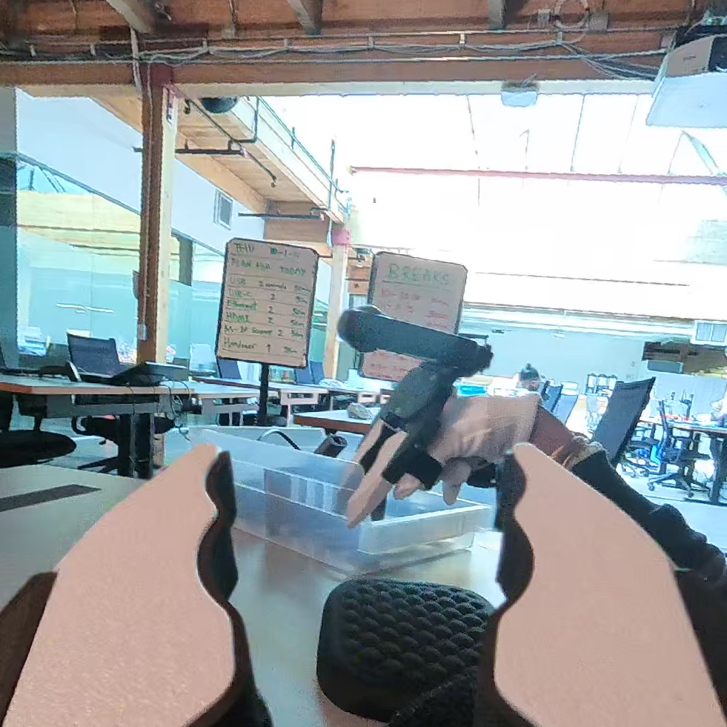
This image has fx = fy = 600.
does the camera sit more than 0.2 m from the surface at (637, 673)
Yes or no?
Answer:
No.
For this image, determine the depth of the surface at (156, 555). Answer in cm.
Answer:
8.9 cm from the camera.
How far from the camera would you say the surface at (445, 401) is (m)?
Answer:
It's 0.480 m away.
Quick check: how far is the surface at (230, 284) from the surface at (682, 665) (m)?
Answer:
The distance is about 1.701 m.
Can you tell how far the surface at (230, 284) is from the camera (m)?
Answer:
About 1.708 m.
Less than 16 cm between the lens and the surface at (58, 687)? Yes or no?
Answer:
Yes.
